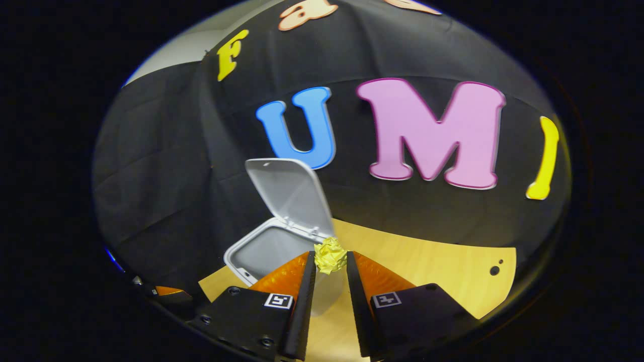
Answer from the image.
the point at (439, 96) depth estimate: 23.7 centimeters.
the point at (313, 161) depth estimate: 54.3 centimeters.
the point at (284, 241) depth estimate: 39.9 centimeters.
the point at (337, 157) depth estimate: 49.2 centimeters.
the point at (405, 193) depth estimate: 44.3 centimeters.
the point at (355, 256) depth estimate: 13.1 centimeters.
